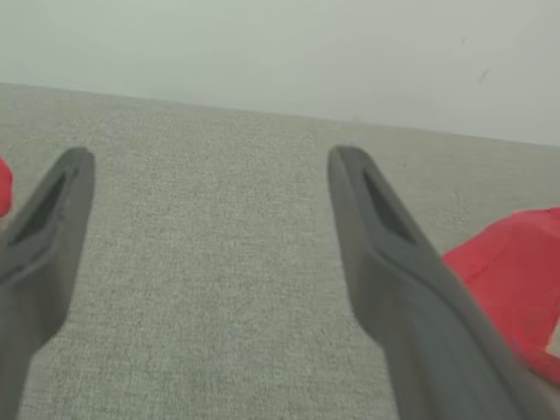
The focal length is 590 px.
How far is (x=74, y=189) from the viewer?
91 mm

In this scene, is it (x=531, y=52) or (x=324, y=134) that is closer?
(x=324, y=134)

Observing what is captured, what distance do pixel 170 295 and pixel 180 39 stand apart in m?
0.389

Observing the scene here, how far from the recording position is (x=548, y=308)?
26.0 cm

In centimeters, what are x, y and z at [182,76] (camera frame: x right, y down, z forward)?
(-10.2, -14.3, 60.4)

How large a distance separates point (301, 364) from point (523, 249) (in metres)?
0.114

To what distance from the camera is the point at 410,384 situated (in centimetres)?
7.8

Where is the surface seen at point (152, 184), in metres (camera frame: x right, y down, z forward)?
(-0.073, -0.015, 0.332)

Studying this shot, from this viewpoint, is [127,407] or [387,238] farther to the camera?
[127,407]

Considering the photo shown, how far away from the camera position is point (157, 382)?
0.227 metres

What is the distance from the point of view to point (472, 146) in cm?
46.6

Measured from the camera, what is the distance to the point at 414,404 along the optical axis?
0.252ft

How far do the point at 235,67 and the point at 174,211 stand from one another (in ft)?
1.074

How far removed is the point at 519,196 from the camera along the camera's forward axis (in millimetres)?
392

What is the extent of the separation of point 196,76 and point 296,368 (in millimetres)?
426

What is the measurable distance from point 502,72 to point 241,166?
15.39 inches

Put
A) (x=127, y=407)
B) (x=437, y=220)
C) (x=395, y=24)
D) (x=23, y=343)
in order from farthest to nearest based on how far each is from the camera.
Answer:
(x=395, y=24) → (x=437, y=220) → (x=127, y=407) → (x=23, y=343)

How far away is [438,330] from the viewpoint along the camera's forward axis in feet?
0.250

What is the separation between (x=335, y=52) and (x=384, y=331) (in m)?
0.552

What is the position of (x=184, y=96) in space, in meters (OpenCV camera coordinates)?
(-0.101, -0.123, 0.616)

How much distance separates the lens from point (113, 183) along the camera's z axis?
0.327 meters

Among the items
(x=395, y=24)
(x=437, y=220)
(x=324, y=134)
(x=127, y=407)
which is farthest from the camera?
(x=395, y=24)

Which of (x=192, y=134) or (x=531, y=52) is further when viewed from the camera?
(x=531, y=52)
